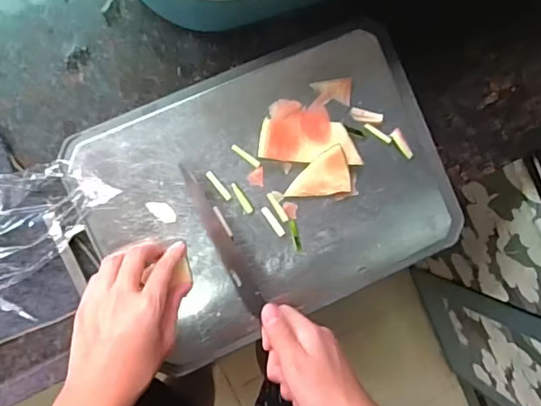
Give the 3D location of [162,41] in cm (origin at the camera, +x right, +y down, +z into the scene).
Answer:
(-11.4, -17.2, 53.6)

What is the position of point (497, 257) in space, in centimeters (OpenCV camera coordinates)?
(38.2, 9.2, 84.9)

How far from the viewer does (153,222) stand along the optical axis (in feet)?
1.695

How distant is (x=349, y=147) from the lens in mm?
525

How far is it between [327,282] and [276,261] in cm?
6.1

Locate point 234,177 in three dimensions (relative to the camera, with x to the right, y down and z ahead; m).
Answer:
(-0.038, -0.027, 0.526)

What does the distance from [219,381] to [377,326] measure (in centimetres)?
49.1

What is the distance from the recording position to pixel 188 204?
1.712ft

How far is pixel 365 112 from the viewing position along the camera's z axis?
1.765ft

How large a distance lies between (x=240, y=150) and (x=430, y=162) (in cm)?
20.8

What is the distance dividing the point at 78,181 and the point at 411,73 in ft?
1.265

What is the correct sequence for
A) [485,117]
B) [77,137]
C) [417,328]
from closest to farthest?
[77,137]
[485,117]
[417,328]

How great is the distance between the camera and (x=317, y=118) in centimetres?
52.7

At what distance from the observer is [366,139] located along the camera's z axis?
1.787ft

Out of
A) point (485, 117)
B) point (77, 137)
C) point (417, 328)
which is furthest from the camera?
point (417, 328)

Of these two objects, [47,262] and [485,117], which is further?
[485,117]

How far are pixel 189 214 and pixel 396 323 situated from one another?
1095 mm

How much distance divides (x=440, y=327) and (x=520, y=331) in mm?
363

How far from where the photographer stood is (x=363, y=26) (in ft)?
1.779

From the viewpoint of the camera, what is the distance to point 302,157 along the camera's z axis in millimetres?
524

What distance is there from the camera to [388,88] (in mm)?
549

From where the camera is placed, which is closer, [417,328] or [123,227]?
[123,227]

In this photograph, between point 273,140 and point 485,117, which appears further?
point 485,117
